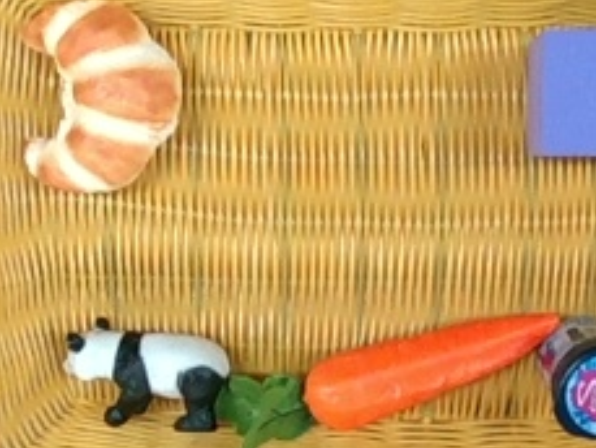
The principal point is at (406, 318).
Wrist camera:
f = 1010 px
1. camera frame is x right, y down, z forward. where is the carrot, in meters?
(-0.028, 0.037, 0.544)
